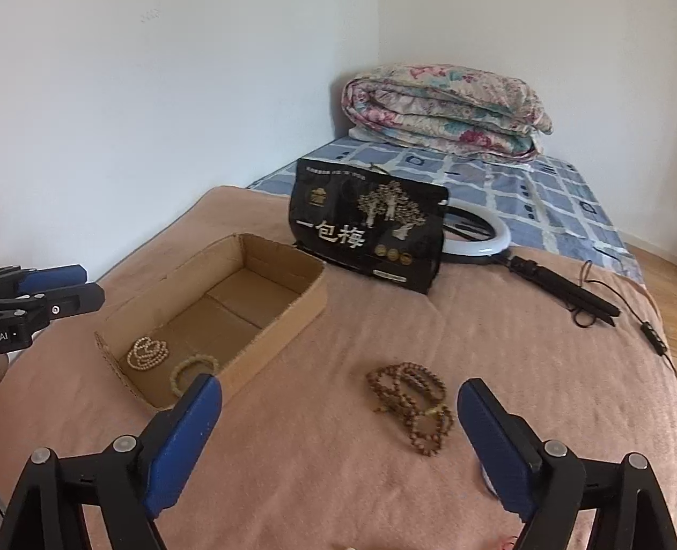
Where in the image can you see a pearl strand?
(147, 354)

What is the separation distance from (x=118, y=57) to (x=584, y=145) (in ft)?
5.754

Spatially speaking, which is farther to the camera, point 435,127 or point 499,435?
point 435,127

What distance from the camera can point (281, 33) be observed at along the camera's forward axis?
2.406 ft

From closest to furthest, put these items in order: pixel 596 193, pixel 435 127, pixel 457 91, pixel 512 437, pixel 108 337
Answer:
pixel 512 437 → pixel 108 337 → pixel 457 91 → pixel 435 127 → pixel 596 193

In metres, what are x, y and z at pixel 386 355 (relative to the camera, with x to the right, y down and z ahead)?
(0.055, 0.091, 0.366)

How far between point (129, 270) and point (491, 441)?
1.922ft

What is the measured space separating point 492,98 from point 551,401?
3.134 feet

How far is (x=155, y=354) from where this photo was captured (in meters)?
0.343

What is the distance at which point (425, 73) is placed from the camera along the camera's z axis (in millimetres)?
944

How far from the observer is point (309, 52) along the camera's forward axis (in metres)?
0.884

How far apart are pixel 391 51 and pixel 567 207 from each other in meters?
1.106

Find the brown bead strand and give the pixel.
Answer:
[414,404]

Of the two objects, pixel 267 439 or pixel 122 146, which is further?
pixel 122 146

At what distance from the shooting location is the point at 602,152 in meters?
1.132

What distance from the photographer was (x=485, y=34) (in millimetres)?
1091

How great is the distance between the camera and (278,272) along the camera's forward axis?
453 mm

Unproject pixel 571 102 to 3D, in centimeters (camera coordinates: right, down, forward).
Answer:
(106.9, -80.7, 108.6)

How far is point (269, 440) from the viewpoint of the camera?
28.0 cm
